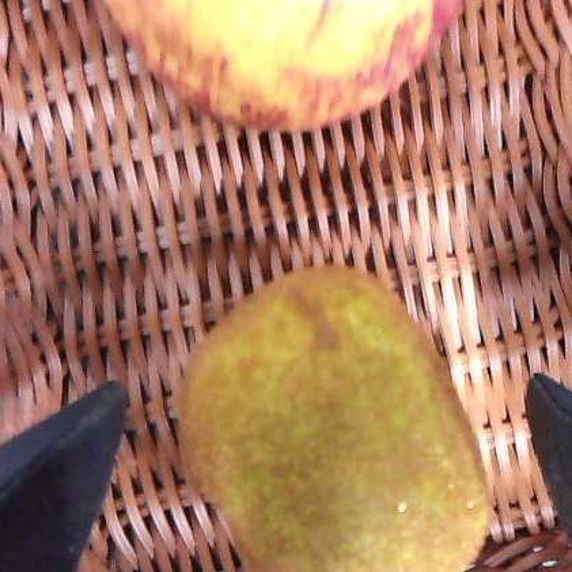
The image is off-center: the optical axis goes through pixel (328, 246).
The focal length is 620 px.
(1) Tell me where the golden fruit is, measured from the fingertips: x, y, z in inches, camera axes x right, y down, z forward.
Solution: 0.0, 0.1, -0.5
(2) Locate the red-and-yellow apple relative to the gripper fingertips. Express the answer as x, y, z in inches on the camera axes x right, y down, z forward.
Solution: -0.3, -2.6, -1.1
